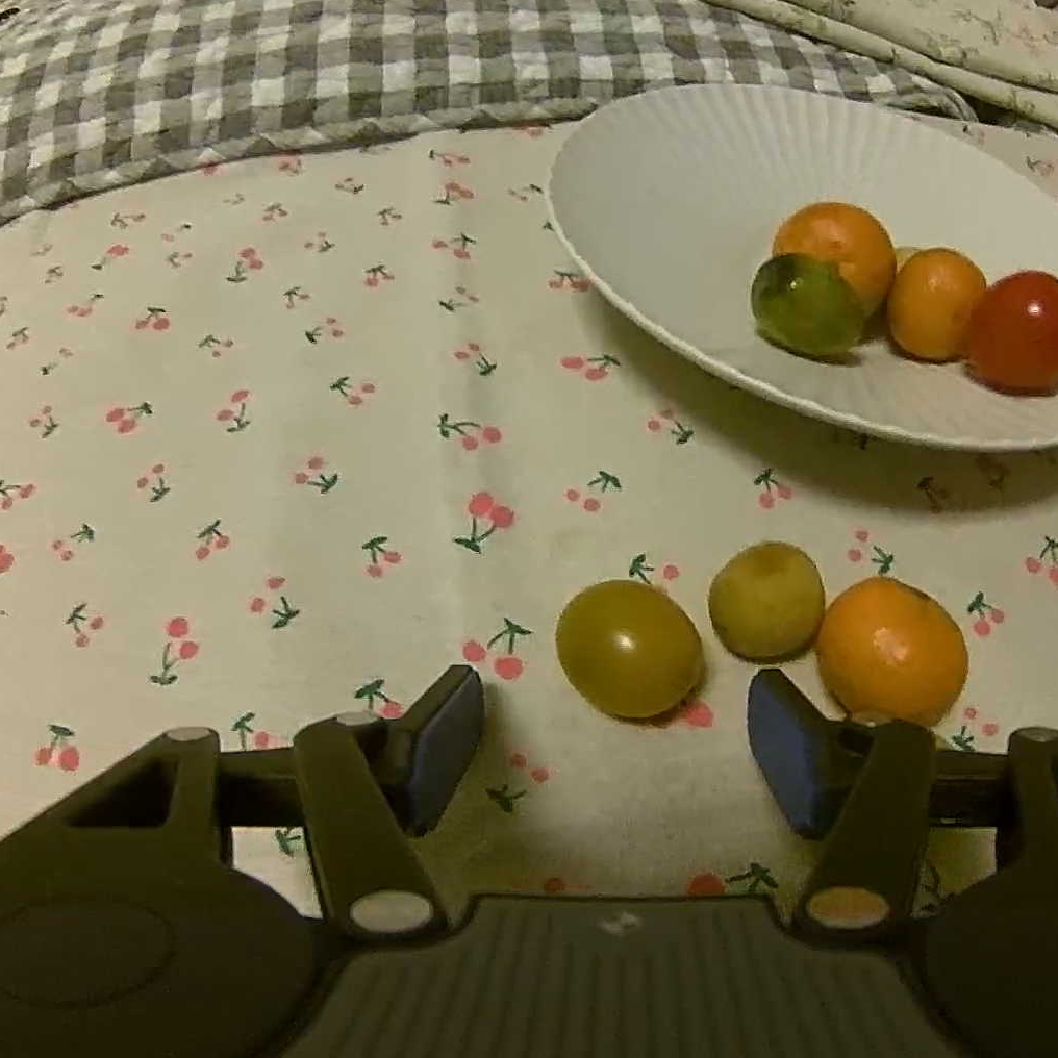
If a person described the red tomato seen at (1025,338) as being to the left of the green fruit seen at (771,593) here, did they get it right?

no

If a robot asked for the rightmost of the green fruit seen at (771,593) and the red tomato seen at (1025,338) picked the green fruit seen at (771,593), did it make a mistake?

yes

